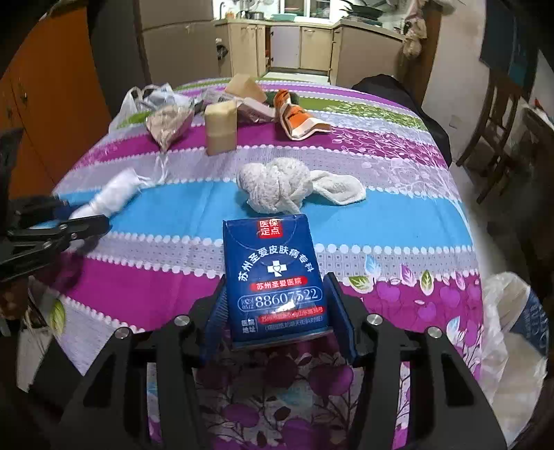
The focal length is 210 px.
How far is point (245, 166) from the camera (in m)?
0.147
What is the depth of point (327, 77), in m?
2.288
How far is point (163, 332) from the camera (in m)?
0.066
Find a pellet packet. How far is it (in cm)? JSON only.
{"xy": [277, 303], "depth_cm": 9.6}
